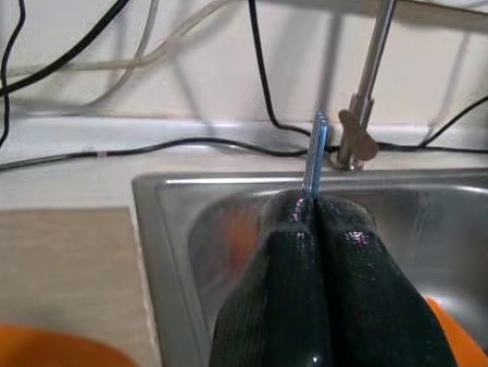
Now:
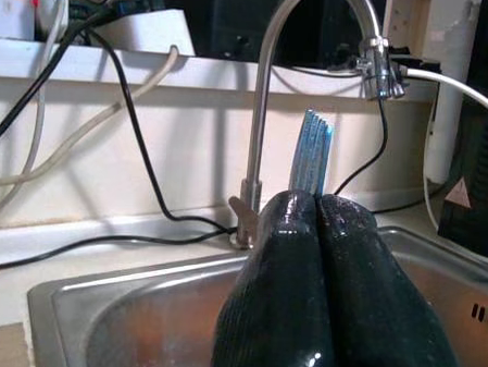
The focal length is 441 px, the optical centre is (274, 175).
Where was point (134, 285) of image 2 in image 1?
[232, 189]
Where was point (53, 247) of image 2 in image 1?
[157, 142]
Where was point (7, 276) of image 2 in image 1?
[113, 163]
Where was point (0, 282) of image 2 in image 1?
[108, 168]
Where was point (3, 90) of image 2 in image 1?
out of view
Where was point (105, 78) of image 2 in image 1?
out of view
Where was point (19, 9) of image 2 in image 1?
out of view
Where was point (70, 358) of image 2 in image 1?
[173, 248]
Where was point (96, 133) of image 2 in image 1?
[207, 26]
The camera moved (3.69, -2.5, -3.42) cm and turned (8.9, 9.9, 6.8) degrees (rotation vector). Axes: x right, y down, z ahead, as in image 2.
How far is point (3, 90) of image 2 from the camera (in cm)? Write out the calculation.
Match in image 1: out of view, so can't triangulate
Depth by eye ~ 44.8 cm
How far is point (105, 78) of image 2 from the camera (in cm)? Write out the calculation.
Match in image 1: out of view, so can't triangulate
Depth by eye ~ 47.3 cm
